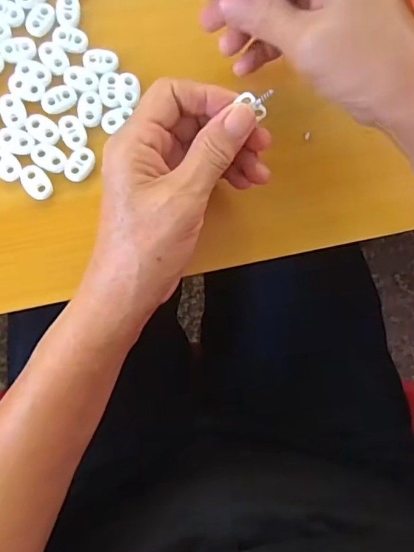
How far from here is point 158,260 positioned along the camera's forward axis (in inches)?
9.81

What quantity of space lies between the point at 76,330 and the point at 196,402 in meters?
0.185

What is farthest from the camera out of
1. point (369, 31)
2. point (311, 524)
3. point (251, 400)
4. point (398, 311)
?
point (398, 311)

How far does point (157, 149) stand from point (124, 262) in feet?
0.203

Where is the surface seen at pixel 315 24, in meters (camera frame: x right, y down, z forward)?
(0.056, -0.130, 0.254)

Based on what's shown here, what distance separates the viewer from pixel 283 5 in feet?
0.873

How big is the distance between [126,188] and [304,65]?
11.6 centimetres

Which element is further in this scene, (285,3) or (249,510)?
(249,510)

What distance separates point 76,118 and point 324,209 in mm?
176

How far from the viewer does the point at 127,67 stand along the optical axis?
0.315 meters

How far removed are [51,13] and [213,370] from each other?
294 millimetres

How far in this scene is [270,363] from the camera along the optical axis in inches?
16.47

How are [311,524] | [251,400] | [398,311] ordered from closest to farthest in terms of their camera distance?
[311,524]
[251,400]
[398,311]

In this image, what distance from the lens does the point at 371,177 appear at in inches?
13.12

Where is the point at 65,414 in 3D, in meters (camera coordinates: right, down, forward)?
(-0.076, 0.074, 0.258)

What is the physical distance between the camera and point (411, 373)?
90.4 cm

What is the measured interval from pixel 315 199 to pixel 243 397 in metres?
0.176

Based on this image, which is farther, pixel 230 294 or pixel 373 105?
pixel 230 294

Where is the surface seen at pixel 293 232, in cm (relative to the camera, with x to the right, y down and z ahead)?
(6.0, -3.0, 34.4)

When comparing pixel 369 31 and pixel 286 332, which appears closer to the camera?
pixel 369 31

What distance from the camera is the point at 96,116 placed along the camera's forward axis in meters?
0.308

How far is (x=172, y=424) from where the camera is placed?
0.406m

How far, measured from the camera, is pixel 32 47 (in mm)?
304
